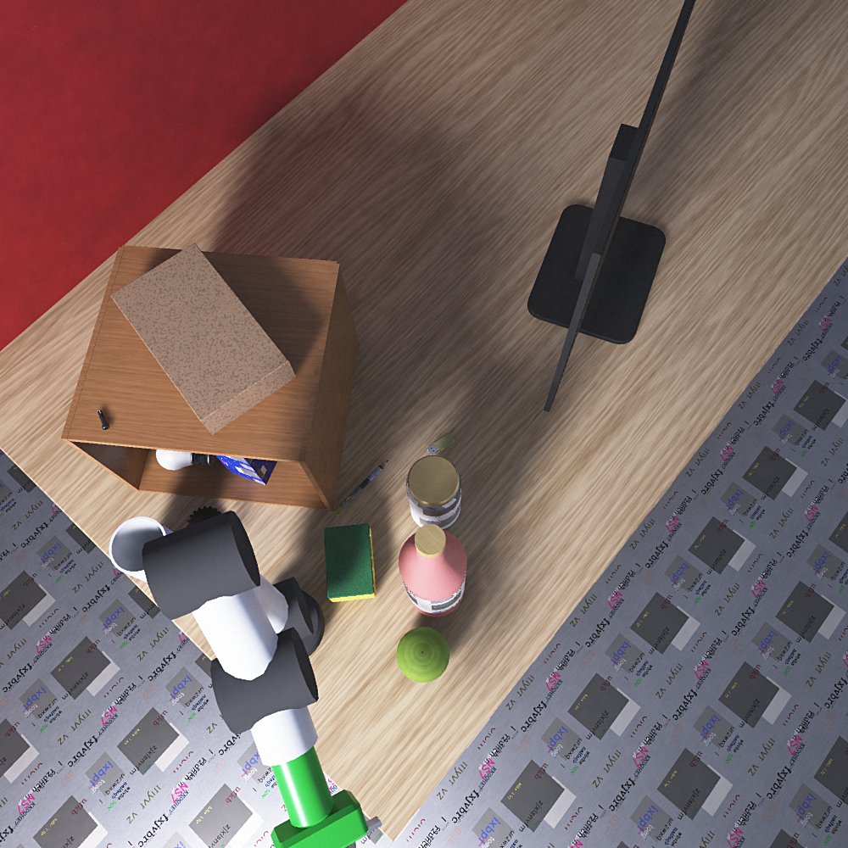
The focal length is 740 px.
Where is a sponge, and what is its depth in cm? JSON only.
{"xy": [349, 562], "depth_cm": 97.2}
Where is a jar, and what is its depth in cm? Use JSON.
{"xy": [434, 491], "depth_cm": 90.1}
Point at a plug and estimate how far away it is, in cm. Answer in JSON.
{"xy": [441, 443], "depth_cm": 105.9}
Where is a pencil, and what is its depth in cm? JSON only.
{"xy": [359, 488], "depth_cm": 104.0}
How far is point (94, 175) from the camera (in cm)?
107.9
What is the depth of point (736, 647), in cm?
163.4
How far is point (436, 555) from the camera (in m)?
0.719
